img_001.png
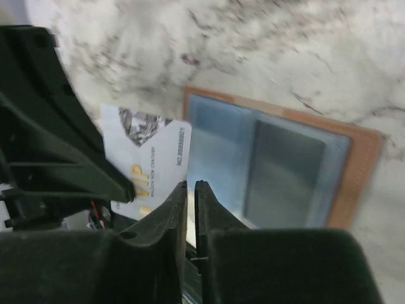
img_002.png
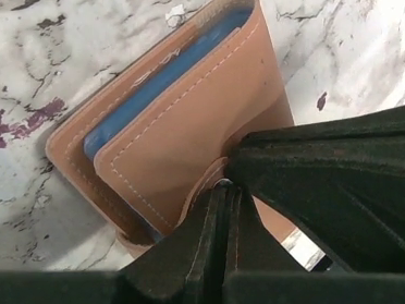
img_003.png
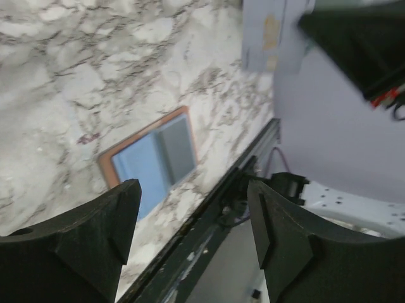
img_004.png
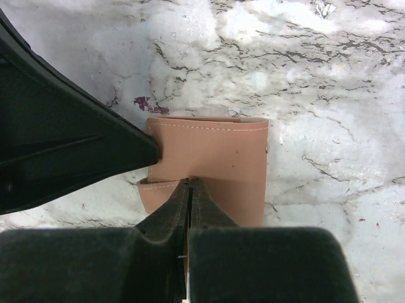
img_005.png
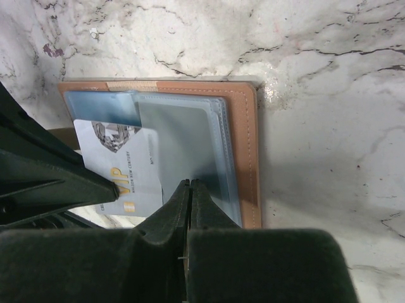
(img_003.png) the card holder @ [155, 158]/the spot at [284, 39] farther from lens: The card holder @ [155, 158].
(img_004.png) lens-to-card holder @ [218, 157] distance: 0.14 m.
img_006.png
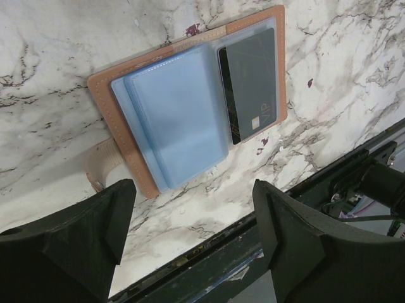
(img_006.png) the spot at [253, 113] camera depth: 0.22 m.
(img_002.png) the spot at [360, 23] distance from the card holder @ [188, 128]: 0.12 m.
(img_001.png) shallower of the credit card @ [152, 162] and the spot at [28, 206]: The credit card @ [152, 162].
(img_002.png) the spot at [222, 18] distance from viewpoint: 0.14 m.
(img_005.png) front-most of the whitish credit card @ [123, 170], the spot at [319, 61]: The spot at [319, 61].
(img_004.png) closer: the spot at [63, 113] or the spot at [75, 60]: The spot at [63, 113].
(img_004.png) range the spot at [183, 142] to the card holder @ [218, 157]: 0.02 m.
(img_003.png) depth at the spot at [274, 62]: 0.22 m.
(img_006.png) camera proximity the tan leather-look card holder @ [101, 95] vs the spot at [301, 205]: The spot at [301, 205].
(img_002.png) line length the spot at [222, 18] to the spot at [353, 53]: 0.10 m.
